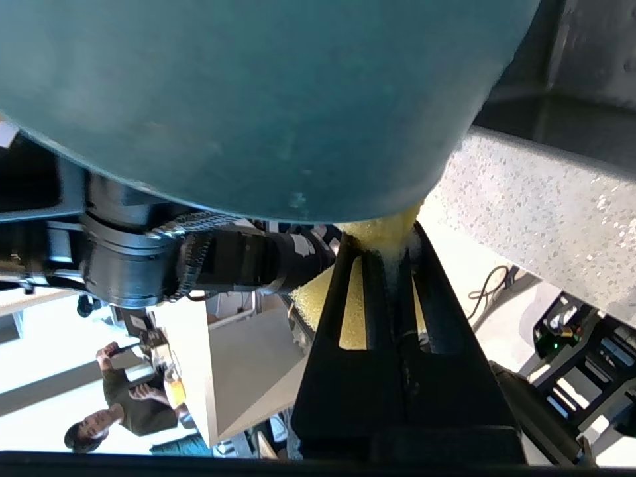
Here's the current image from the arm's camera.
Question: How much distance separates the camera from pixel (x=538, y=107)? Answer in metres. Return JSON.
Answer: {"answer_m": 0.43}

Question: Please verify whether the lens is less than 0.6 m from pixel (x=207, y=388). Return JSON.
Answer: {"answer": false}

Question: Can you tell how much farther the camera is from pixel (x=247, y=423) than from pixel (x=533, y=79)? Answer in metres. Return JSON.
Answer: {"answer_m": 1.21}

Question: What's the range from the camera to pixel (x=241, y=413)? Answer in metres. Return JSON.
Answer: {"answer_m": 1.69}

